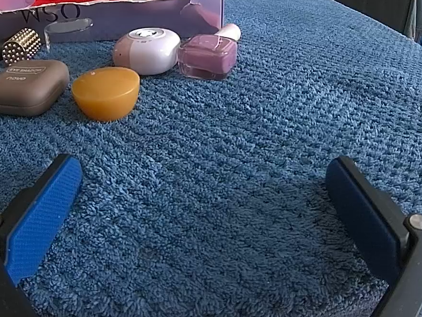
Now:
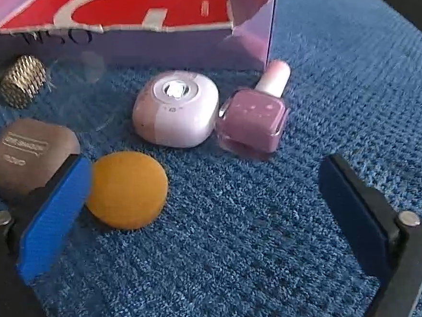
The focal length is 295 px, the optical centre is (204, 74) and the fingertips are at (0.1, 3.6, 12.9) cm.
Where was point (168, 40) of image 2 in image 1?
[140, 9]
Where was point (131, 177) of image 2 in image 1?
[109, 77]
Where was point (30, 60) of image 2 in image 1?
[29, 31]
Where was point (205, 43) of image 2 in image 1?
[170, 13]
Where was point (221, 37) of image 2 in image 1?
[182, 6]
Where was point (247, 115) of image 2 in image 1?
[202, 45]
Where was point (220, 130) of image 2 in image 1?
[182, 60]
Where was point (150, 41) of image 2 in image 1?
[126, 12]
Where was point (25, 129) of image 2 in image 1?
[25, 63]
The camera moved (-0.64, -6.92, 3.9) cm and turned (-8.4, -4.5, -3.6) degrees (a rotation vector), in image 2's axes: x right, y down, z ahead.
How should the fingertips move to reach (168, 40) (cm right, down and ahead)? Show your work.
Same point in image 1: (140, 9)
Lens distortion: small
Without the rotation = (140, 9) rotated by (8.4, 4.5, 3.6) degrees = (167, -40)
Disparity in y = -40 - 40 = -80 px
Pixels from centre = -40 - 74 = -114 px
Depth = (focal length * move down - pixels from centre * move ahead) / disparity = (295 * (-6.92) - (-114) * 3.9) / (-80) = (-2041.4 - (-444.6)) / (-80) = -1596.8 / (-80) = 20.0 cm
Right of the camera = (x - centre x) * depth / focal length = (168 - 204) * 20.0 / 295 = -2.4 cm
Down from the camera = (y - centre y) * depth / focal length = (40 - 74) * 20.0 / 295 = -2.3 cm
Offset = (right, down, depth) - fingertips = (-2.4, -2.3, 20.0) - (0.1, 3.6, 12.9) = (-2.5, -5.9, 7.1) cm
Between the fingers? no
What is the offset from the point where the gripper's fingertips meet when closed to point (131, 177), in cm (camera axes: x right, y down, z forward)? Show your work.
Same point in image 1: (109, 77)
Lens distortion: small
Without the rotation = (109, 77) rotated by (8.4, 4.5, 3.6) degrees = (135, 29)
Disparity in y = 29 - 177 = -148 px
Pixels from centre = 29 - 74 = -45 px
Depth = (focal length * move down - pixels from centre * move ahead) / disparity = (295 * (-6.92) - (-45) * 3.9) / (-148) = (-2041.4 - (-175.5)) / (-148) = -1865.9 / (-148) = 12.6 cm
Right of the camera ~ -3.3 cm
Down from the camera ~ 4.7 cm
Offset = (right, down, depth) - fingertips = (-3.3, 4.7, 12.6) - (0.1, 3.6, 12.9) = (-3.4, 1.1, -0.3) cm
Between the fingers? maybe
